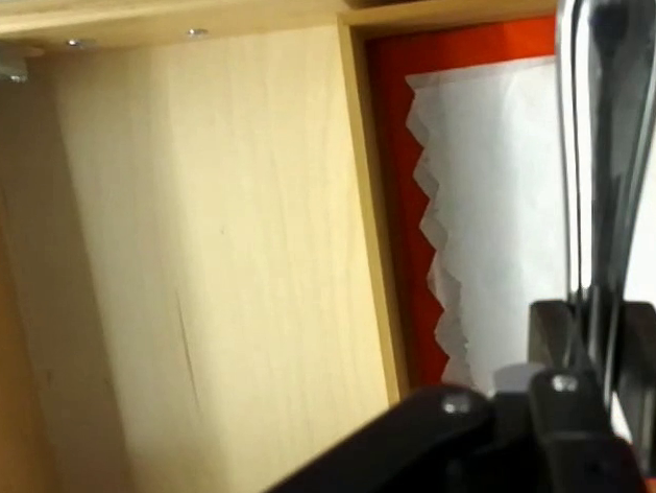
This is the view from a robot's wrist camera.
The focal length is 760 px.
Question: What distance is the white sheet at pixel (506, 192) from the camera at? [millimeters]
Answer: 371 mm

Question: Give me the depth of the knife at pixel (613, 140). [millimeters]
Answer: 144 mm

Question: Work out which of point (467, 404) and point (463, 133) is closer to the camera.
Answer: point (467, 404)

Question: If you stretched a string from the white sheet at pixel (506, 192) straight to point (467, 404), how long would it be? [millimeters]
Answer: 268 mm

